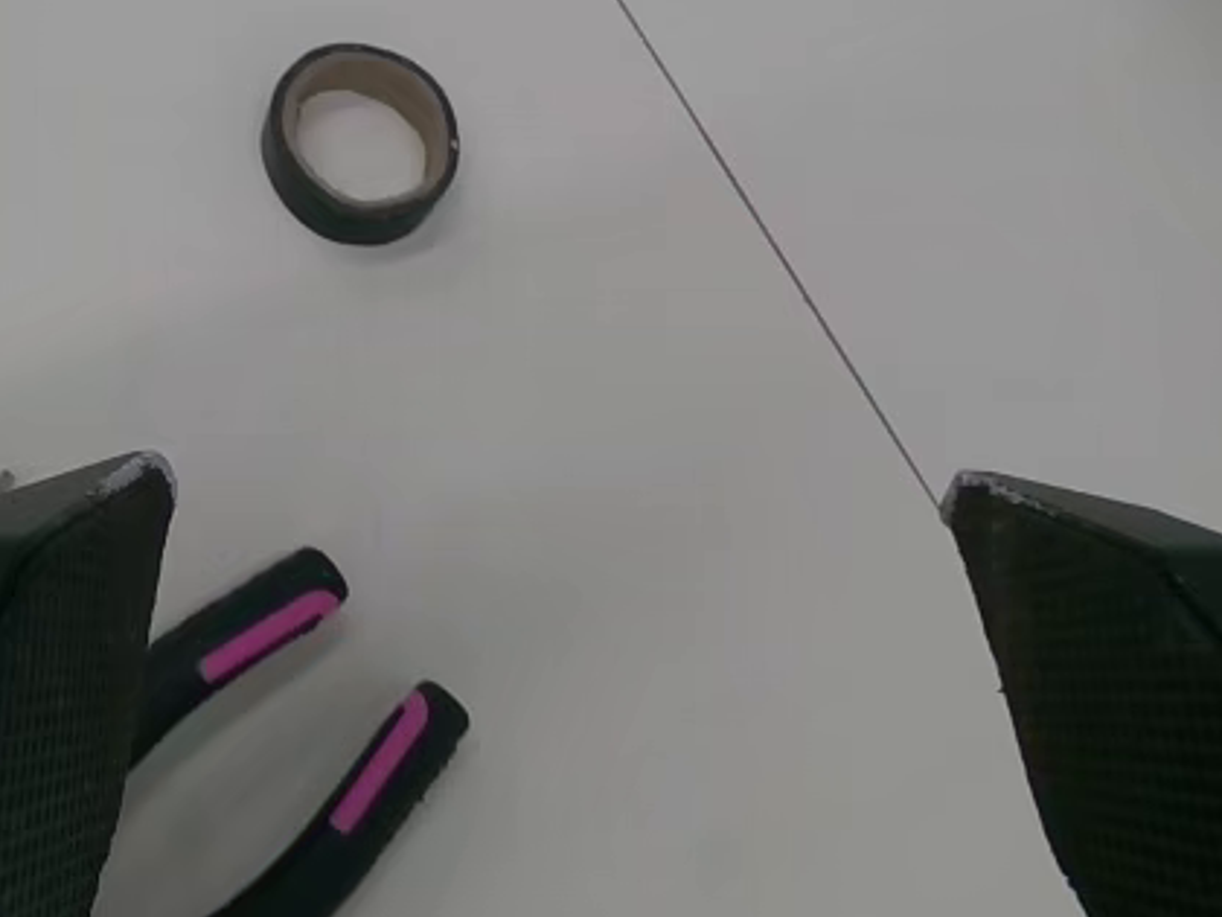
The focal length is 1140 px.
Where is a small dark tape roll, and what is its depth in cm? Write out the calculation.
Position in the image: (373, 74)
Opposite edges: (263, 144), (458, 144)
Size in the image = 458 − 263 = 195 px
True size ≈ 4.1 cm
Depth = focal length × true size ÷ size in the image = 1140 × 4.1 ÷ 195 = 24.0 cm
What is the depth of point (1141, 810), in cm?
7.4
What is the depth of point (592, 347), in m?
0.25
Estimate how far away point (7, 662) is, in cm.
6.7
